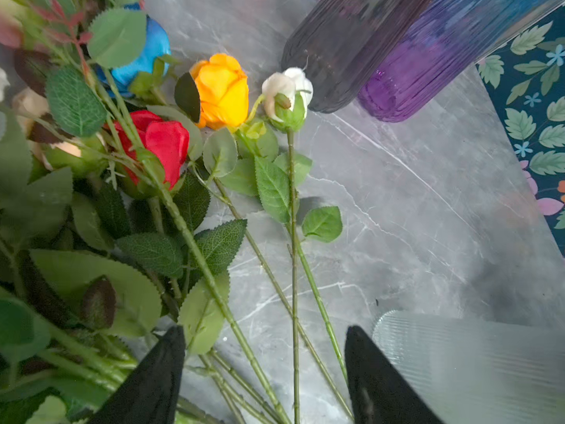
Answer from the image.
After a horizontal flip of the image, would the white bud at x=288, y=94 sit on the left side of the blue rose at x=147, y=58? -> yes
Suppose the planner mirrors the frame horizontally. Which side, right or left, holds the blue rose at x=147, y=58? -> right
